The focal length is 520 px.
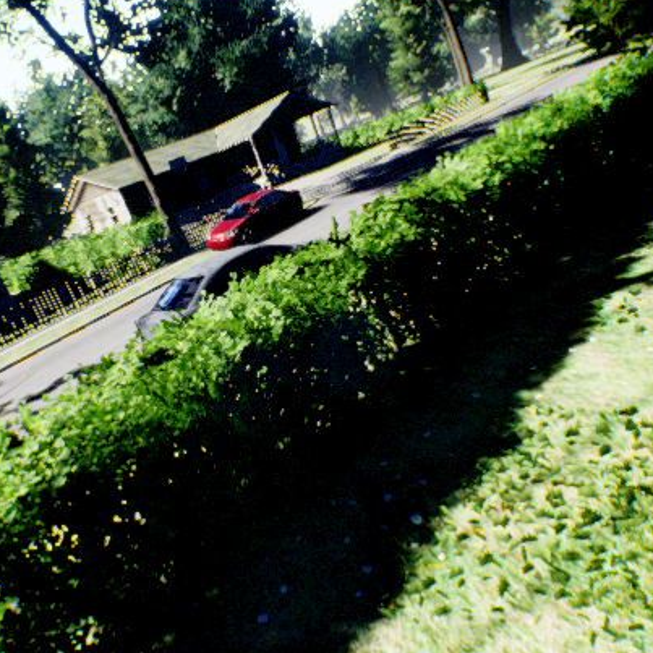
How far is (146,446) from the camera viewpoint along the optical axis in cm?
383

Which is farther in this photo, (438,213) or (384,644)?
(438,213)

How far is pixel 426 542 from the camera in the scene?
4.48 m

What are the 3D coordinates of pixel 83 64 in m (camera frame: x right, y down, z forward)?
(-11.18, -12.10, 21.66)

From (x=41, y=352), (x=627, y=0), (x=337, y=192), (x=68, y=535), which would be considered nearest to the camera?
(x=68, y=535)

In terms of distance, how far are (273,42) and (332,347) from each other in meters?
62.2

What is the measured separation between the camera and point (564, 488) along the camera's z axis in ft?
15.1

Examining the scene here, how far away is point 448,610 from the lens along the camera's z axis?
12.7ft

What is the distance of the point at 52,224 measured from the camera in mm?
66322

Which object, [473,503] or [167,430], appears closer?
[167,430]

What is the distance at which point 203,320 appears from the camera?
480 cm

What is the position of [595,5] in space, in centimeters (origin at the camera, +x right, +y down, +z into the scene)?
(849, -1041, 1745)

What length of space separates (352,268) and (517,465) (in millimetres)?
2483

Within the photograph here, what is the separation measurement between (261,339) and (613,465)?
3.00m

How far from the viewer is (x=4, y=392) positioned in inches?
495

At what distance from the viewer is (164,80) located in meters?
57.2

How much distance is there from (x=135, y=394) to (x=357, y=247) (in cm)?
314

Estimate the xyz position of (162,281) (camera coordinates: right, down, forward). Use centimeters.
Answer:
(-637, -179, 1916)

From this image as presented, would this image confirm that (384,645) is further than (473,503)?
No

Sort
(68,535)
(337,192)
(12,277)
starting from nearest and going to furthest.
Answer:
(68,535), (337,192), (12,277)

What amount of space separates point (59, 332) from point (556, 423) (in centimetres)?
1618

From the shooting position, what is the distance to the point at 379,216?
7238mm

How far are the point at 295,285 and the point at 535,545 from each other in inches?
114
